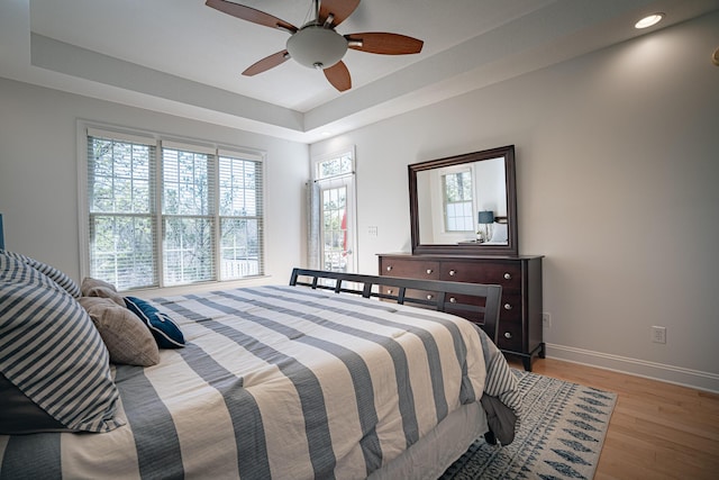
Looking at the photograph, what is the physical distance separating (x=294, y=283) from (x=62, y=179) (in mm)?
2395

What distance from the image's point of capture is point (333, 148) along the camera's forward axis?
4871 mm

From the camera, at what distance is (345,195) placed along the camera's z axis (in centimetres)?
473

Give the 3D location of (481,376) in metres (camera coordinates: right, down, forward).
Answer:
(0.56, 0.63, 1.59)

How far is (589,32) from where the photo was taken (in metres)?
2.40

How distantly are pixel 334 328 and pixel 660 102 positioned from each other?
9.20 ft

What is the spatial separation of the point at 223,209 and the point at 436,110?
2793 mm

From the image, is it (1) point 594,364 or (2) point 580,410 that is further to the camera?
(1) point 594,364

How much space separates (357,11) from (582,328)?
121 inches

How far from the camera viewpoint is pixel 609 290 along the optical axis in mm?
2717

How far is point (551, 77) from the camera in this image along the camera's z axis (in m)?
2.94

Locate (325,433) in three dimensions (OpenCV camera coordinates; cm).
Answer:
(-10, 59, 104)

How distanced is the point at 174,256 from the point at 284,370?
11.1 feet

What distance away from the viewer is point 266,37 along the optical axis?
9.48 ft

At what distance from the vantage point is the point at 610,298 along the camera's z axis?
271cm

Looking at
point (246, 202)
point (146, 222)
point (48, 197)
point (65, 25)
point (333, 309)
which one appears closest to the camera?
point (333, 309)

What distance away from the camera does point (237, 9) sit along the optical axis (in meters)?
1.98

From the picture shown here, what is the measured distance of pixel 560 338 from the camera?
2.96m

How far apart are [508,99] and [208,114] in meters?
3.16

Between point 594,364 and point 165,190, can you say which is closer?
point 594,364

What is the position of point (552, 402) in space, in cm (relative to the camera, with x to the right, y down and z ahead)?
(123, 104, 220)

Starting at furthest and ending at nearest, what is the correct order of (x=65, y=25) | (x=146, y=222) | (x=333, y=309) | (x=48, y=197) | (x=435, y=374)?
(x=146, y=222) > (x=48, y=197) > (x=65, y=25) > (x=333, y=309) > (x=435, y=374)
